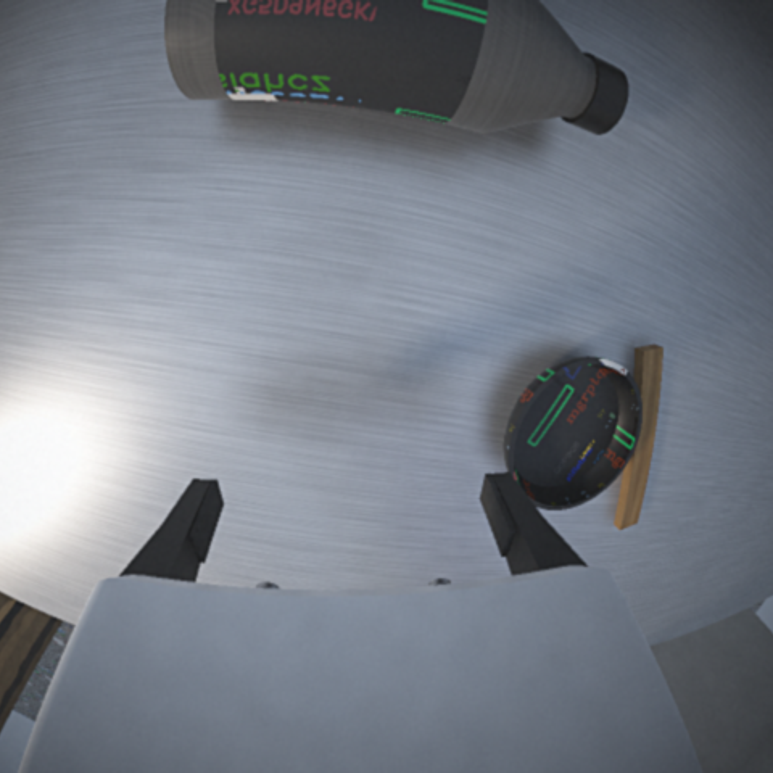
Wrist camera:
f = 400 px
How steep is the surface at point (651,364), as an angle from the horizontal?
2°.

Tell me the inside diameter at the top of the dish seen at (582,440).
6.9 cm.

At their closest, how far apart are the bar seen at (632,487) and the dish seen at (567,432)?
0.8 cm.

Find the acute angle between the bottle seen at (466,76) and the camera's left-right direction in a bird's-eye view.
9°.

